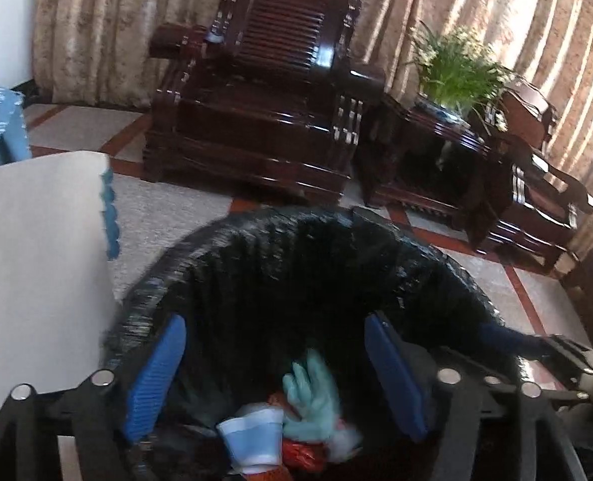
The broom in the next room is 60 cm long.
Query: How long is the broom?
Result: 60 cm
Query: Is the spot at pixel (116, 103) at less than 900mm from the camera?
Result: No.
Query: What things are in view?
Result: A black-lined bin with a glove and other items inside, dark carved chairs, a potted plant, curtains and a gripper.
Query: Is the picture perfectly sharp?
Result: No, it's somewhat blurry
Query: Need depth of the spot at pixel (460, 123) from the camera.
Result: 1259mm.
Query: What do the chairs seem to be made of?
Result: Dark polished wood
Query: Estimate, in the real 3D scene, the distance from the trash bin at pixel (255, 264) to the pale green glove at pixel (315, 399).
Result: 207mm.
